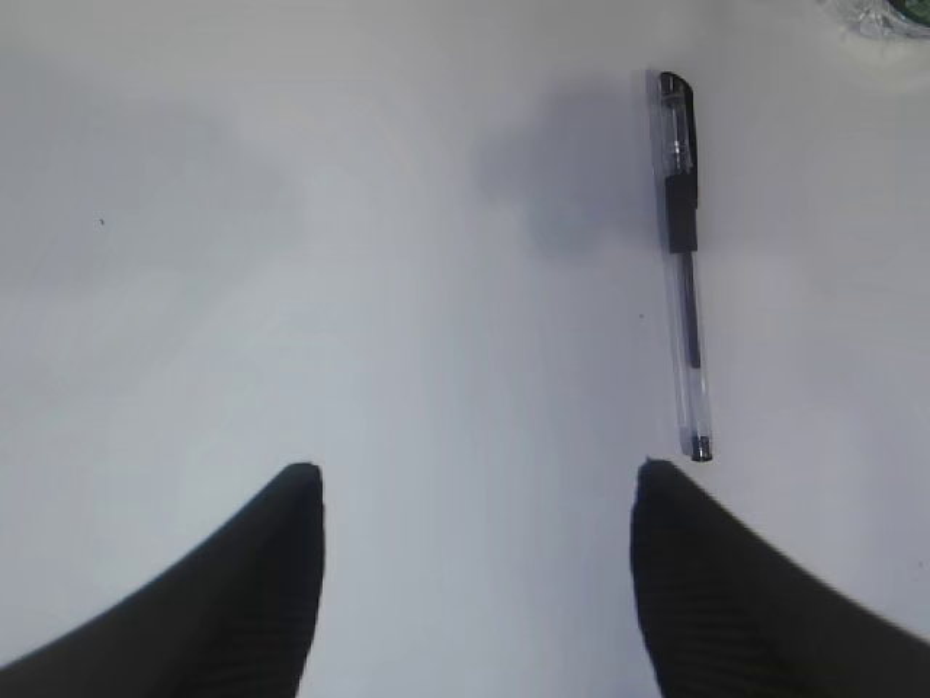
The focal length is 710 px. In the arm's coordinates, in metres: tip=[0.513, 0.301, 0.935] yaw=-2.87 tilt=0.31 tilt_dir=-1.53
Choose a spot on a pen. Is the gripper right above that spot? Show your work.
Pen: at (676, 98)
Where the gripper would land: (443, 379)
Offset right in the image ≈ 0.087 m
Offset up in the image ≈ 0.109 m
Image right, in the arm's axes = (cos(yaw), sin(yaw)) = (cos(-2.87), sin(-2.87)) = (-0.963, -0.268)
Image up, in the arm's axes = (-sin(yaw), cos(yaw)) = (0.268, -0.963)
Move = offset right × image right + offset up × image up = 0.087 × (-0.963, -0.268) + 0.109 × (0.268, -0.963) = (-0.055, -0.128) m
Target = tip + move = (0.513, 0.301) + (-0.055, -0.128) = (0.458, 0.173) m
Distance to move = √((-0.055)² + (-0.128)²) = 0.139 m
Lined up (within 0.02 m)? 0.139 ≥ 0.02, so no
